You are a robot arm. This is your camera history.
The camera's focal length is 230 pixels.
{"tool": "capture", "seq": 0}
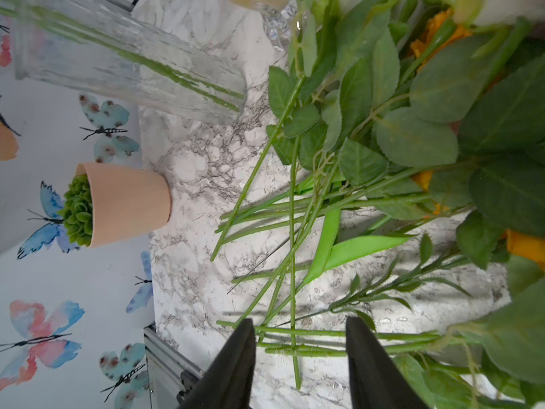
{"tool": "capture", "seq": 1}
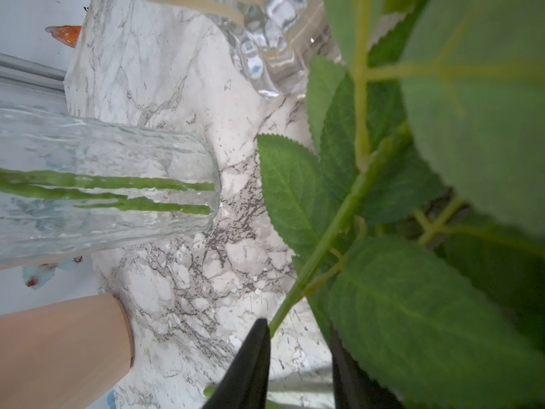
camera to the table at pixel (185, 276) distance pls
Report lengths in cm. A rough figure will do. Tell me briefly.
21 cm, roughly.

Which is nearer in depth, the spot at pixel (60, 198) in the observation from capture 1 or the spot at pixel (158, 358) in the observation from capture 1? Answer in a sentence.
The spot at pixel (60, 198) in the observation from capture 1 is closer.

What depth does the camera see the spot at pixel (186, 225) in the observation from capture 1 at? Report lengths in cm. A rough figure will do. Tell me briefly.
Approximately 16 cm.

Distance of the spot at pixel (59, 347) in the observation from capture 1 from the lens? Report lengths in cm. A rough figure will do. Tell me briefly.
Close to 26 cm.

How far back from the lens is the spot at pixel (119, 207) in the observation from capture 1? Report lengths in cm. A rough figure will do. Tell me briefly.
It's roughly 13 cm from the lens.

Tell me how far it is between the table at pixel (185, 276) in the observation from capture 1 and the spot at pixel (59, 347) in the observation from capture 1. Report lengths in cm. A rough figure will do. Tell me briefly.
They're about 17 cm apart.

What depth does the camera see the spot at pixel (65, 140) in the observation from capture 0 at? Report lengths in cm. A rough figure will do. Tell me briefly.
Looks like 53 cm.

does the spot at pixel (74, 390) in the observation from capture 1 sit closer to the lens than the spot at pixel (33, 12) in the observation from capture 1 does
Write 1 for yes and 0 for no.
1

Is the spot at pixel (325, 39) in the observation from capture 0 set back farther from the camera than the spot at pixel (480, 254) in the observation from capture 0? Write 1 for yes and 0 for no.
1

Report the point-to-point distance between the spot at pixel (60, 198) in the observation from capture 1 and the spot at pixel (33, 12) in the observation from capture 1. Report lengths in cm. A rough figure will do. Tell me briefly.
About 42 cm apart.

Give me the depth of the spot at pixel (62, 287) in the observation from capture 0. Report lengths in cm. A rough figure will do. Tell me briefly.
Maybe 53 cm.

